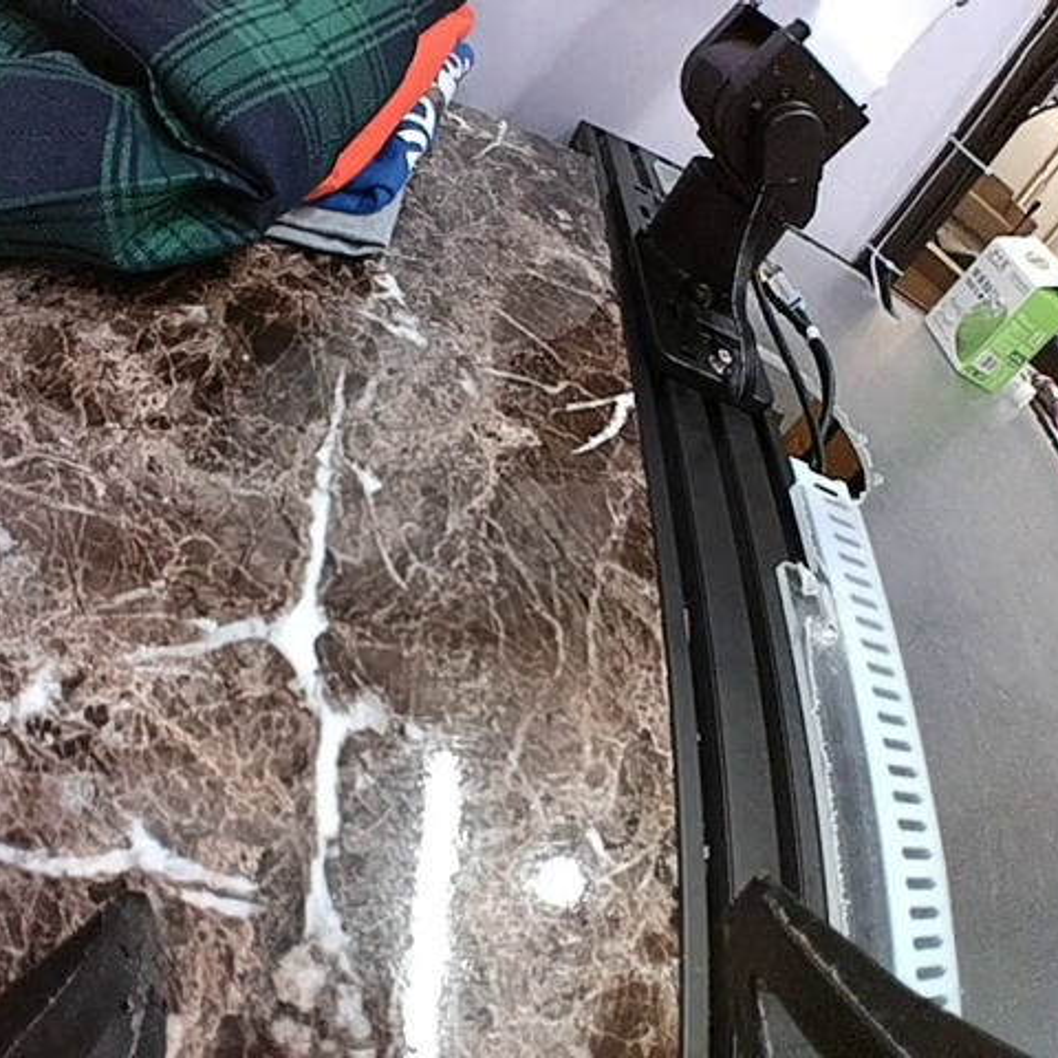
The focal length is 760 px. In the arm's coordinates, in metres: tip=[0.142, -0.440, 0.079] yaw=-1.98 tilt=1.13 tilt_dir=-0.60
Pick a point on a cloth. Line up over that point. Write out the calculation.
Cloth: pixel (133, 137)
Going straight down, the gripper lands at: (333, 973)
Gap right in the picture ~ -0.094 m
Gap up in the picture ~ 0.197 m
Picture right, in the arm's axes = (cos(yaw), sin(yaw)) = (cos(-1.98), sin(-1.98)) = (-0.398, -0.917)
Picture up, in the arm's axes = (-sin(yaw), cos(yaw)) = (0.917, -0.398)
Move = gap right * picture right + gap up * picture up = -0.094 * (-0.398, -0.917) + 0.197 * (0.917, -0.398) = (0.218, 0.008) m
Goal = tip + move = (0.142, -0.440) + (0.218, 0.008) = (0.360, -0.432) m
Length of the move = sqrt(0.218**2 + 0.008**2) = 0.218 m
Lined up already (within 0.02 m)? 0.218 >= 0.02, so no
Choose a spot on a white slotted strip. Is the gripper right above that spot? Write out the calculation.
White slotted strip: pixel (838, 541)
Going straight down, the gripper lands at: (333, 973)
Gap right in the picture ~ 0.211 m
Gap up in the picture ~ 0.168 m
Picture right, in the arm's axes = (cos(yaw), sin(yaw)) = (cos(-1.98), sin(-1.98)) = (-0.398, -0.917)
Picture up, in the arm's axes = (-sin(yaw), cos(yaw)) = (0.917, -0.398)
Move = gap right * picture right + gap up * picture up = 0.211 * (-0.398, -0.917) + 0.168 * (0.917, -0.398) = (0.070, -0.260) m
Goal = tip + move = (0.142, -0.440) + (0.070, -0.260) = (0.212, -0.700) m
Length of the move = sqrt(0.070**2 + (-0.260)**2) = 0.269 m
Lined up (within 0.02 m)? 0.269 >= 0.02, so no
